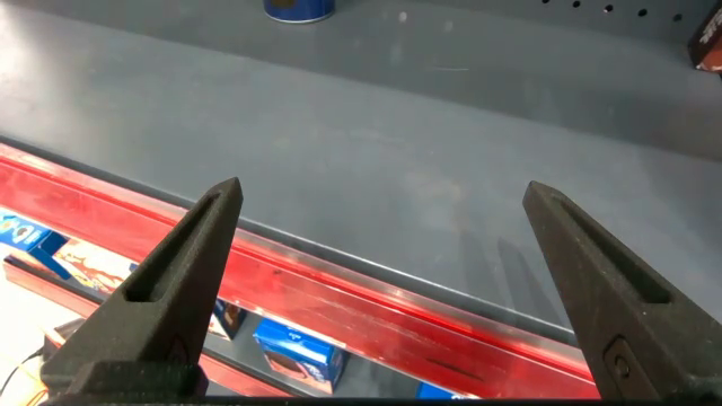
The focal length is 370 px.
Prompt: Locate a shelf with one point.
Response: (451, 147)

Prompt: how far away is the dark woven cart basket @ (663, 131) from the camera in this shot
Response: not found

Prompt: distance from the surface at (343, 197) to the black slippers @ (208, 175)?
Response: not in this picture

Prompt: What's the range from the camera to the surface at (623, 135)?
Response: 21.6 cm

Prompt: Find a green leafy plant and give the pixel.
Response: not in view

